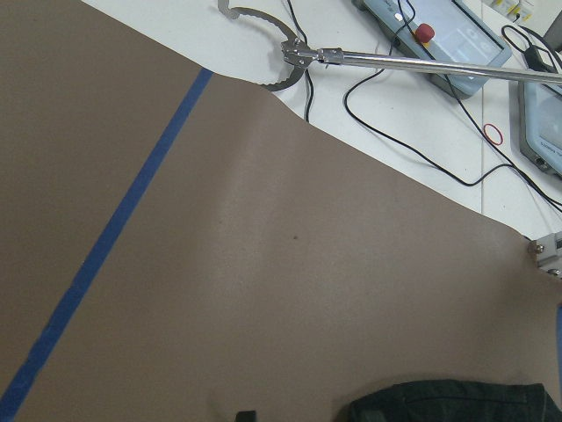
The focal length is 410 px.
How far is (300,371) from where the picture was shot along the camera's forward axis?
0.897ft

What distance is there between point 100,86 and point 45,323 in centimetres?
17.5

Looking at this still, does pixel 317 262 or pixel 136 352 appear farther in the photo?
pixel 317 262

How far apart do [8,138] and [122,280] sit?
0.393ft

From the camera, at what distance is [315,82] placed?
0.562 m

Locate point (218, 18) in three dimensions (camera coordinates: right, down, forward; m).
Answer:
(-0.084, -0.258, 0.539)

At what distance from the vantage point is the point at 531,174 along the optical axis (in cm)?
67.0

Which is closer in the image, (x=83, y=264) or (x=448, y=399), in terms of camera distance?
(x=83, y=264)

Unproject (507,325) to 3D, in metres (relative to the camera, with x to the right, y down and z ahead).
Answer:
(0.201, 0.100, 0.362)

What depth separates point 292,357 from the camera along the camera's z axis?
27.5 cm

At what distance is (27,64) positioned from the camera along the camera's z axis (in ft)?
0.955

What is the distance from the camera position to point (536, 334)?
0.371m

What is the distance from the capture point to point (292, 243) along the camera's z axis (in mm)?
313

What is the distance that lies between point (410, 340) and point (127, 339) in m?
0.207

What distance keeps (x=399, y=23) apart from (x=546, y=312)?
0.476m

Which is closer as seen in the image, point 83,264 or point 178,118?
point 83,264

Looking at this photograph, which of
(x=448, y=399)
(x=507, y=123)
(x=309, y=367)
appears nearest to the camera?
(x=309, y=367)

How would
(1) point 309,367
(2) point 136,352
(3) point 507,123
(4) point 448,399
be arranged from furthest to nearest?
(3) point 507,123 → (4) point 448,399 → (1) point 309,367 → (2) point 136,352

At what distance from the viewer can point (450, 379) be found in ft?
1.039

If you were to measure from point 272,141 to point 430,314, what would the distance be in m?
0.195

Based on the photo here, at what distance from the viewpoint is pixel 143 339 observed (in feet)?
0.801

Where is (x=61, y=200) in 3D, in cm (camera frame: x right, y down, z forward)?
(-14.0, -0.8, 26.0)

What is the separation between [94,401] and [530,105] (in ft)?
2.570
